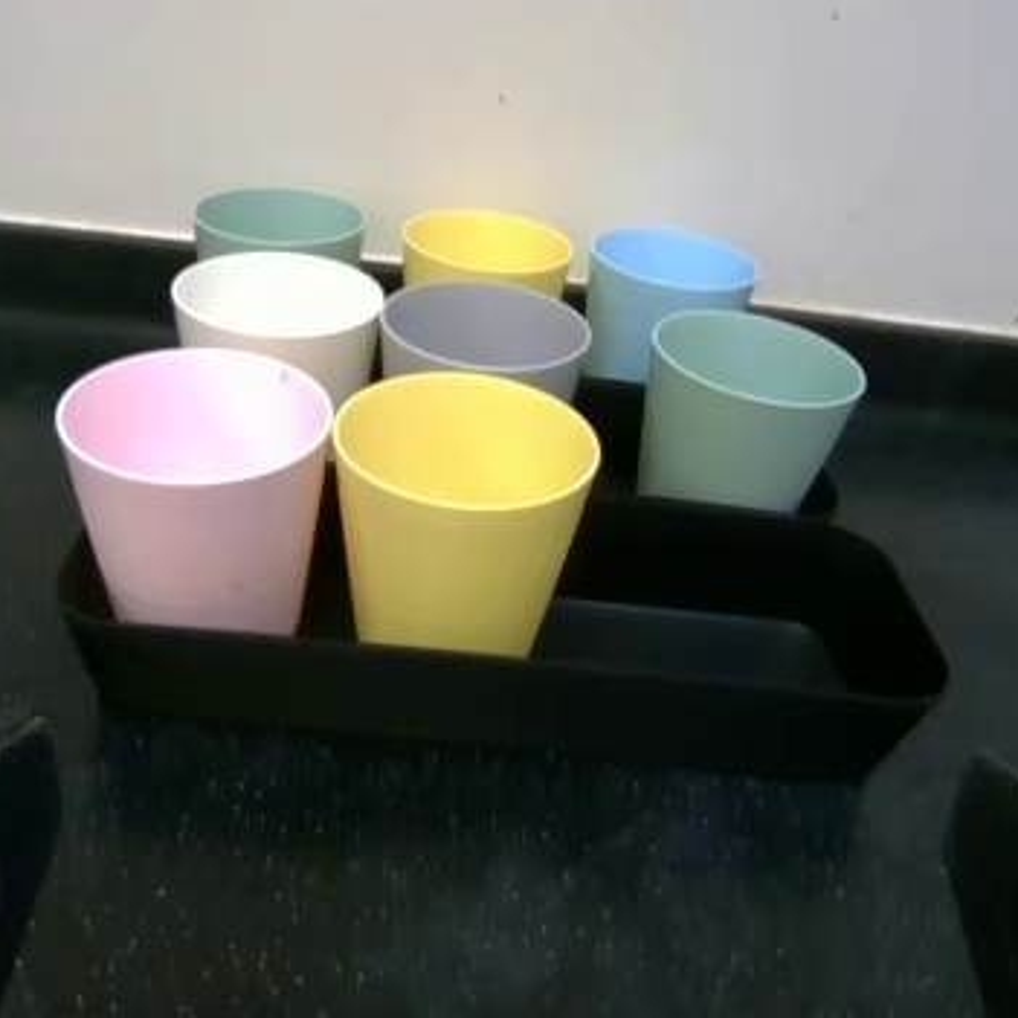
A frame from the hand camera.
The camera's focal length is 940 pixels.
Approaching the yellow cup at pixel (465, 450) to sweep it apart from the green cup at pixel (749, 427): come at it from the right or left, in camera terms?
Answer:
right
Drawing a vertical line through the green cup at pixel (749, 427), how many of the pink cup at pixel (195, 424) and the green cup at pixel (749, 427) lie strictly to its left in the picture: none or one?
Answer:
one
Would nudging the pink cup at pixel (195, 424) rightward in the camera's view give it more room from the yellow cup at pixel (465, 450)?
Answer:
no
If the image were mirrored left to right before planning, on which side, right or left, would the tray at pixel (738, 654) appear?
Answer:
left
